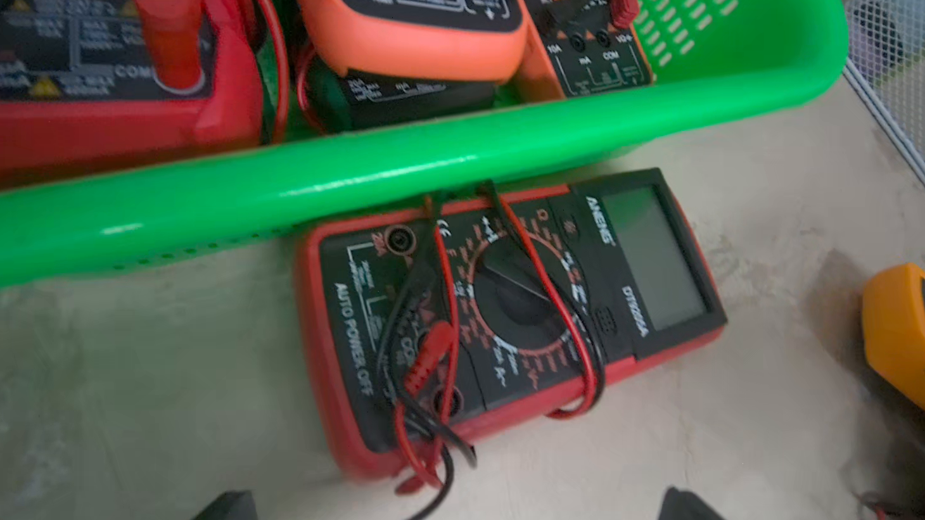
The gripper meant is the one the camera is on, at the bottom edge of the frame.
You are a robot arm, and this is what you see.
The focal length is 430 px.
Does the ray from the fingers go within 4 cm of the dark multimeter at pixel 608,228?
No

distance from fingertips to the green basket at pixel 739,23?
Approx. 24.2 cm

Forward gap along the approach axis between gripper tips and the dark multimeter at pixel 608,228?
Approx. 11.2 cm

